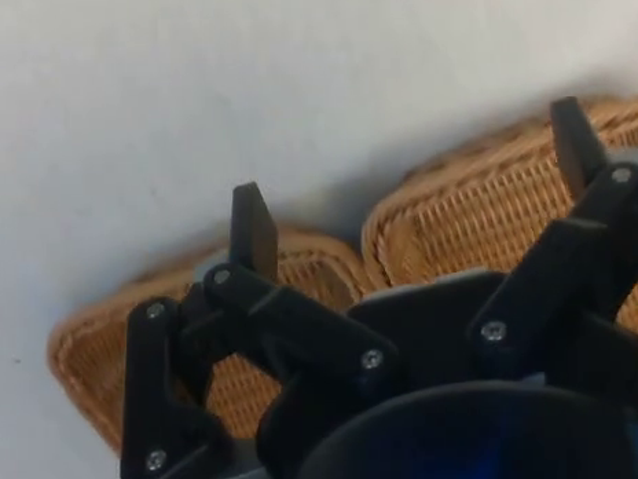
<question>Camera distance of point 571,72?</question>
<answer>473mm</answer>
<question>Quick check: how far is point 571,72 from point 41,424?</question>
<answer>432mm</answer>
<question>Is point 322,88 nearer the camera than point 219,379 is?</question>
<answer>yes</answer>
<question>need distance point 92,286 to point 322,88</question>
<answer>199mm</answer>
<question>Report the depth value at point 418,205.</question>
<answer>444mm</answer>
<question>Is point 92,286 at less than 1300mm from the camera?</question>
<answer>yes</answer>
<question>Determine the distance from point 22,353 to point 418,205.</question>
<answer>298mm</answer>
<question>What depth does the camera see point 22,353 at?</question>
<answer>566mm</answer>
